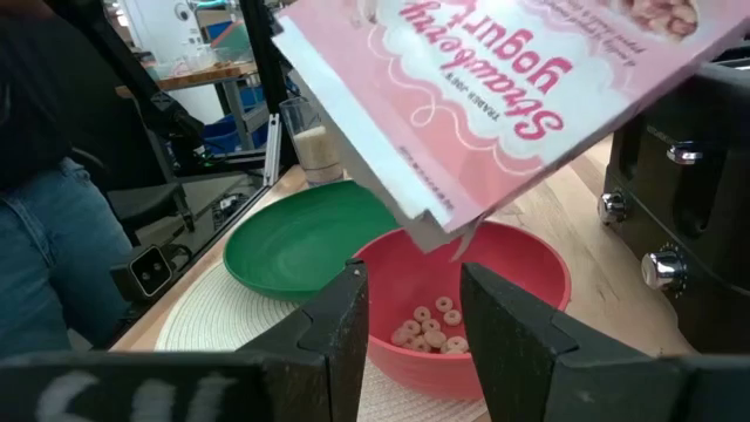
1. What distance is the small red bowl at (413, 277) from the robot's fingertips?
21.5 cm
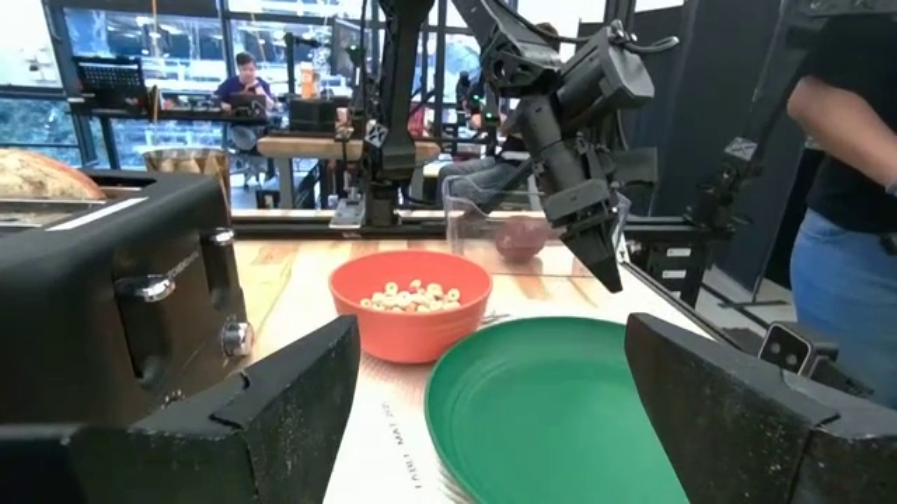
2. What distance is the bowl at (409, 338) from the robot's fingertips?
26.5 cm
